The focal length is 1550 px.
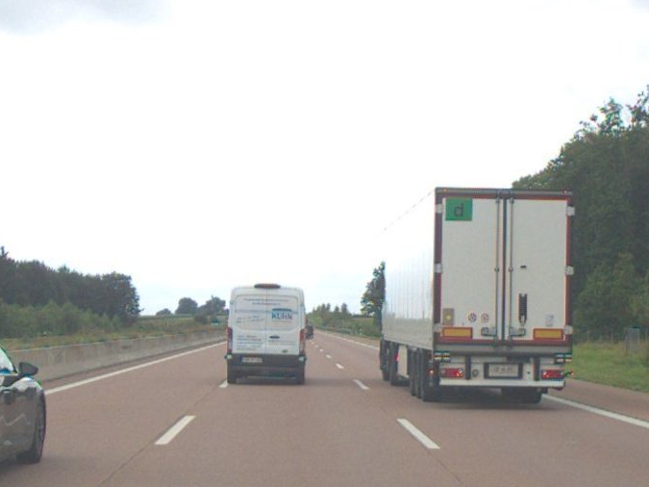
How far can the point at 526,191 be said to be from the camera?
90.4 ft

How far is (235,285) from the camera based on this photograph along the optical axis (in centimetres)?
3717

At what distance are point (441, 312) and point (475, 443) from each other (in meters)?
7.43

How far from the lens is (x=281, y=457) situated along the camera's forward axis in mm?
17950

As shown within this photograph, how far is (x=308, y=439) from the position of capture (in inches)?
814

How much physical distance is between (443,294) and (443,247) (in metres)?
0.83

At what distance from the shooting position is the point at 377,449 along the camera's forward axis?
18.9 meters

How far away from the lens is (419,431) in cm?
2232

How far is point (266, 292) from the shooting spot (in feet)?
122

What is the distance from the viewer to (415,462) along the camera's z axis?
17349 mm

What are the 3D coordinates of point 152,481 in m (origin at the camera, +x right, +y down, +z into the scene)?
(-1.67, 2.20, 14.95)

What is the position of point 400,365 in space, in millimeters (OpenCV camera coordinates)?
(1875, 2848, 38147)

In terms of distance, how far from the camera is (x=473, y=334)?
90.8 feet

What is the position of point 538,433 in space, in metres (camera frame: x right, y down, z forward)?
(3.09, 2.61, 22.32)

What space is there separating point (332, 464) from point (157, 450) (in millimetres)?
2563
